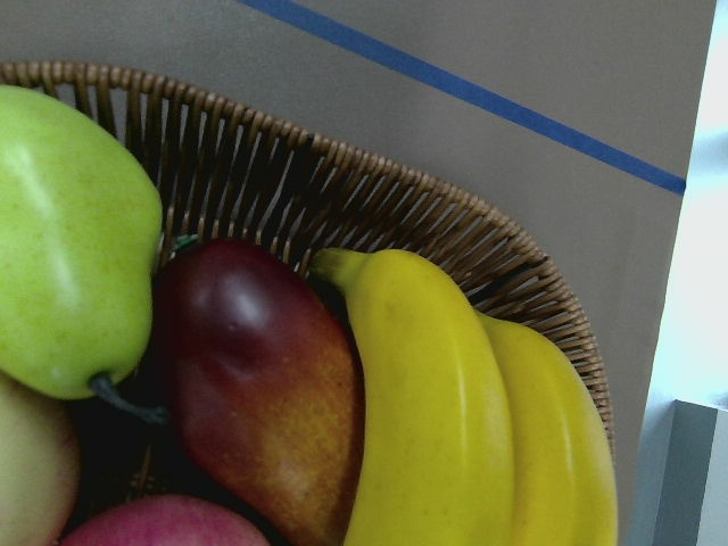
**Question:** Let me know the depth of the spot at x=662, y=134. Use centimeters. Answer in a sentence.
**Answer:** The camera is separated from the spot at x=662, y=134 by 29.6 cm.

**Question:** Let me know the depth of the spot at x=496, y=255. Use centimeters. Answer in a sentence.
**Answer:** The camera is separated from the spot at x=496, y=255 by 22.0 cm.

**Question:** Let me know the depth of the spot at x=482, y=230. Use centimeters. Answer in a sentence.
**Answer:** The camera is separated from the spot at x=482, y=230 by 21.4 cm.

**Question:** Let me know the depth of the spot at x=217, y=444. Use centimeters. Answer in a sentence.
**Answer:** The camera is separated from the spot at x=217, y=444 by 14.4 cm.

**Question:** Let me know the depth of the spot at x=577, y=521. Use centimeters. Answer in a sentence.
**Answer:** The camera is separated from the spot at x=577, y=521 by 14.1 cm.

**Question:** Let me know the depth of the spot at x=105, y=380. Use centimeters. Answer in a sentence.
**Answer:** The camera is separated from the spot at x=105, y=380 by 13.0 cm.

